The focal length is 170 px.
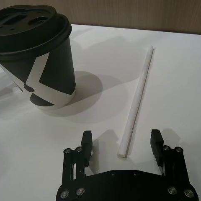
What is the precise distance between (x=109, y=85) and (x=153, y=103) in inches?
2.75

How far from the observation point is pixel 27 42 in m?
0.149

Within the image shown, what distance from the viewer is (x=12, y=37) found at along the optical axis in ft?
0.474

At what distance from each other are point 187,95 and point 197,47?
5.03 inches

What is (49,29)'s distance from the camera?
0.155 metres

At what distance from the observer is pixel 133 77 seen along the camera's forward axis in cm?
25.1

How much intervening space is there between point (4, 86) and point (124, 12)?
0.274 meters

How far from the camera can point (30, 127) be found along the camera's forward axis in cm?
21.1

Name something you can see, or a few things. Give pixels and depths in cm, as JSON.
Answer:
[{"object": "thin white straw", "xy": [138, 98], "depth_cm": 21.9}]

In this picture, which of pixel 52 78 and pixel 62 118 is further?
pixel 62 118

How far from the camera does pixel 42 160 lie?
17.7 cm

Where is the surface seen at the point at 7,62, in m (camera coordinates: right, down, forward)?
(-0.084, -0.035, 0.152)

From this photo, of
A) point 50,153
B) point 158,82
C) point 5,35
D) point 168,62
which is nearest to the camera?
point 5,35

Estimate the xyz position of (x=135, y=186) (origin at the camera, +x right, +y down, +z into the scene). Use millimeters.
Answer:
(22, 55, 103)

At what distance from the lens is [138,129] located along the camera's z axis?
18.8 centimetres

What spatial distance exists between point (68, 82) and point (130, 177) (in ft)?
0.451

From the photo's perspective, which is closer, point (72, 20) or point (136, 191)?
point (136, 191)

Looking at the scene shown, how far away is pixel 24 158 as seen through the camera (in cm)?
18.2
